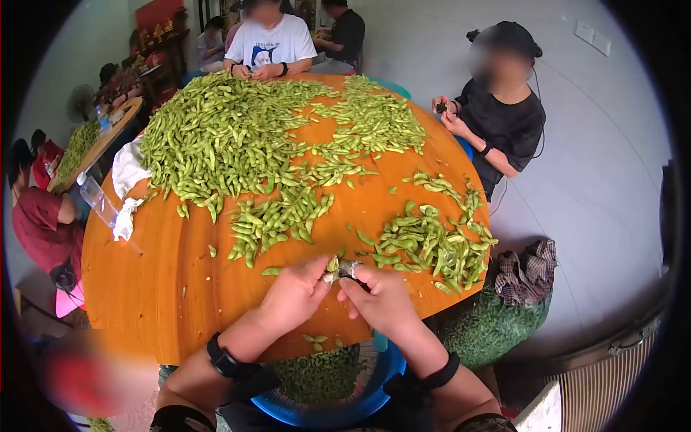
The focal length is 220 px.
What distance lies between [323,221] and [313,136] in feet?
0.98

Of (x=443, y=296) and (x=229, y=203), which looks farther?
(x=229, y=203)

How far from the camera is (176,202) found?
0.41 metres

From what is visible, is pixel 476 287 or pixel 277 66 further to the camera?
pixel 277 66

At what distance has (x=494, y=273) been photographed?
2.305 ft

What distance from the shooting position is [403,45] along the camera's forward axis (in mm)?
1992

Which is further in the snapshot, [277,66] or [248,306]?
[277,66]

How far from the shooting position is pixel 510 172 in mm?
669

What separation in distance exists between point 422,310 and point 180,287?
43.0 centimetres

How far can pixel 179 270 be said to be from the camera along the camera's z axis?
0.33 meters

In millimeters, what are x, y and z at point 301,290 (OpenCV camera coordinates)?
(-49, 90, 256)

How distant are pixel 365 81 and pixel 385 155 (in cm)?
53.3

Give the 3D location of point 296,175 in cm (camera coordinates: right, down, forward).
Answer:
(-10.0, -8.9, 48.3)

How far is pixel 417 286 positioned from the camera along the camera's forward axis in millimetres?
360

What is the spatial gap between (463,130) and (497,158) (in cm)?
17.3

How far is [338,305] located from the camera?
0.33 m

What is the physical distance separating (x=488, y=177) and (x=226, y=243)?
3.085ft

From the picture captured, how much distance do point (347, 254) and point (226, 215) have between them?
257mm

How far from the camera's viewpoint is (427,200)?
47.5 cm

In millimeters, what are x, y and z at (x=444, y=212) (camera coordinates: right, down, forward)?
(232, -8, 462)

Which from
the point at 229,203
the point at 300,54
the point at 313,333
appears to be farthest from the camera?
the point at 300,54

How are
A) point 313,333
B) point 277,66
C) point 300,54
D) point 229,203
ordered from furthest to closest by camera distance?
point 300,54 → point 277,66 → point 229,203 → point 313,333

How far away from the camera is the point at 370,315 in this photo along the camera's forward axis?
242 millimetres
